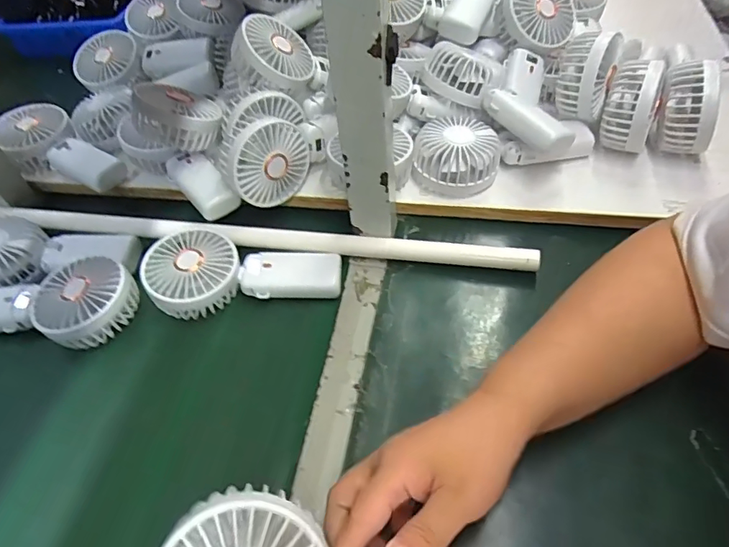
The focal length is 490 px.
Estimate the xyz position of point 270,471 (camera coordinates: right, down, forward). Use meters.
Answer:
(-0.100, 0.208, 0.529)

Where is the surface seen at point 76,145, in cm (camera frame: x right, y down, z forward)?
(-33.5, -14.9, 55.8)

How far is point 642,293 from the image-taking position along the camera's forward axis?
1.131 ft

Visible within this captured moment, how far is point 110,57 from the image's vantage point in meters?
0.61

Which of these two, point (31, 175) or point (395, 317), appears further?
point (31, 175)

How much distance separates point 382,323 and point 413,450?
15.4 centimetres

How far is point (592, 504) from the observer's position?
33.8 cm

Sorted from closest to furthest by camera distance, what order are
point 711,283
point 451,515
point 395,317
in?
point 451,515 → point 711,283 → point 395,317

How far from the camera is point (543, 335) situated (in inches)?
13.33

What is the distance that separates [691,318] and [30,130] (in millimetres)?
681

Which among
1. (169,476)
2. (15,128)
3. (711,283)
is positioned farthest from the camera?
(15,128)

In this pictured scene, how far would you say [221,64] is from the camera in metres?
0.60

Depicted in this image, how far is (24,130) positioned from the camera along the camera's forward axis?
0.56 m

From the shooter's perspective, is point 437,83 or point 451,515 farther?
point 437,83

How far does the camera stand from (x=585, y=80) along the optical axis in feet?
1.60

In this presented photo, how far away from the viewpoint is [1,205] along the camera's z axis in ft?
1.78

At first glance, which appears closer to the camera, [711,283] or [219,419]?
[711,283]

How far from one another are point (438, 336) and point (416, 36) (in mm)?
376

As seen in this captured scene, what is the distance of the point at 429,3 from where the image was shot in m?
0.55

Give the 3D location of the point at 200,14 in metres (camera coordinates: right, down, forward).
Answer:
(-0.209, -0.330, 0.609)

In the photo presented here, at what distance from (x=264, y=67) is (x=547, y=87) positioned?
0.33 m

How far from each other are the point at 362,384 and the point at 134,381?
255mm

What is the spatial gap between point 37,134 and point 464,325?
0.52m
